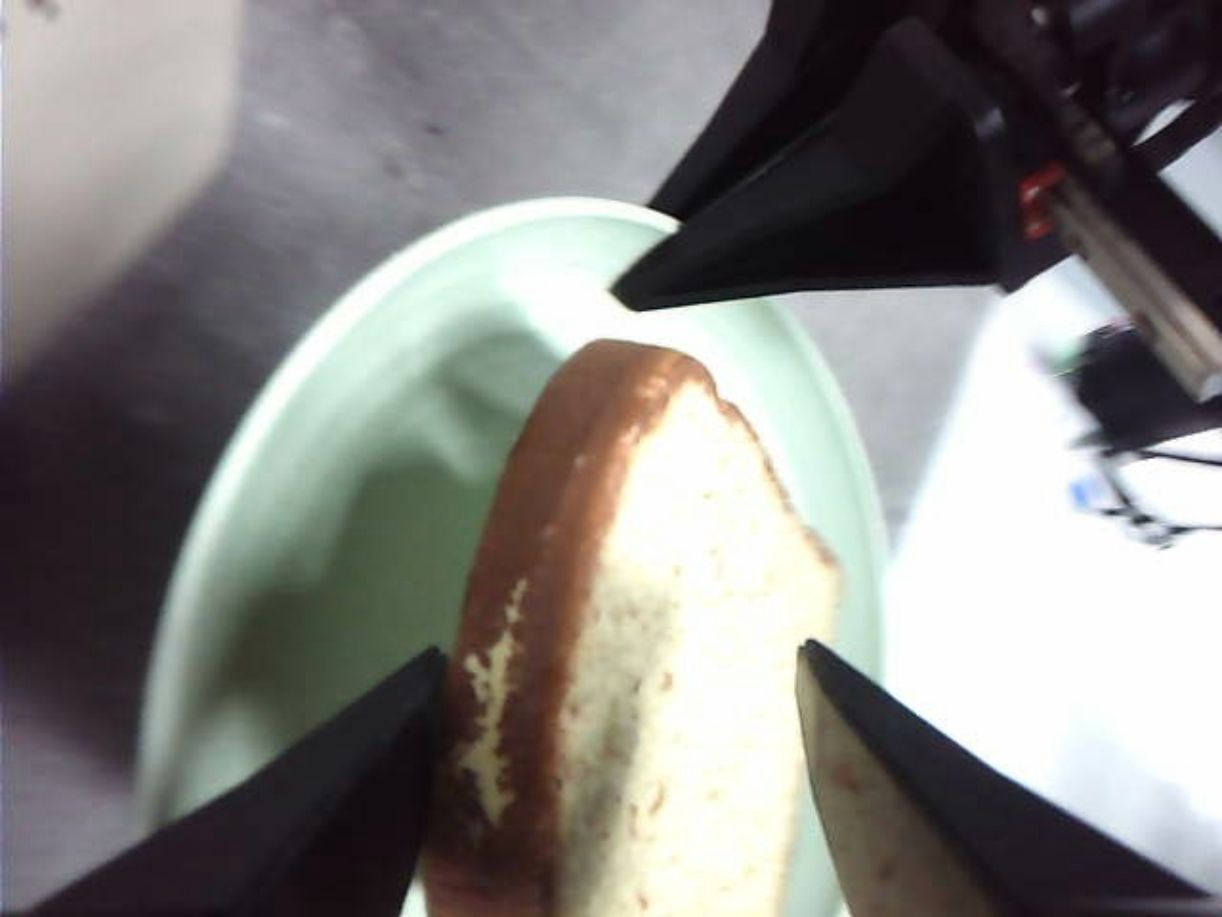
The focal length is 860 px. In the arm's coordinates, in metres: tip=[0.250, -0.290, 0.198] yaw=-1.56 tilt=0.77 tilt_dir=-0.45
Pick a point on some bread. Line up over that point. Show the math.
Bread: pixel (652, 581)
Going straight down, the gripper lands at: (632, 667)
Gap right in the picture ≈ -0.001 m
Gap up in the picture ≈ 0.010 m
Picture right, in the arm's axes = (cos(yaw), sin(yaw)) = (cos(-1.56), sin(-1.56)) = (0.011, -1.000)
Picture up, in the arm's axes = (-sin(yaw), cos(yaw)) = (1.000, 0.011)
Move = gap right × picture right + gap up × picture up = -0.001 × (0.011, -1.000) + 0.010 × (1.000, 0.011) = (0.010, 0.001) m
New position = tip + move = (0.250, -0.290) + (0.010, 0.001) = (0.260, -0.289) m
Distance to move = √(0.010² + 0.001²) = 0.010 m
Lined up already (within 0.02 m)? 0.010 < 0.02, so yes
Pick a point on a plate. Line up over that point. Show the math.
Plate: pixel (329, 549)
Going straight down, the gripper lands at: (632, 667)
Gap right in the picture ≈ -0.038 m
Gap up in the picture ≈ 0.026 m
Picture right, in the arm's axes = (cos(yaw), sin(yaw)) = (cos(-1.56), sin(-1.56)) = (0.011, -1.000)
Picture up, in the arm's axes = (-sin(yaw), cos(yaw)) = (1.000, 0.011)
Move = gap right × picture right + gap up × picture up = -0.038 × (0.011, -1.000) + 0.026 × (1.000, 0.011) = (0.026, 0.038) m
New position = tip + move = (0.250, -0.290) + (0.026, 0.038) = (0.276, -0.252) m
Distance to move = √(0.026² + 0.038²) = 0.046 m
Lined up already (within 0.02 m)? 0.046 ≥ 0.02, so no
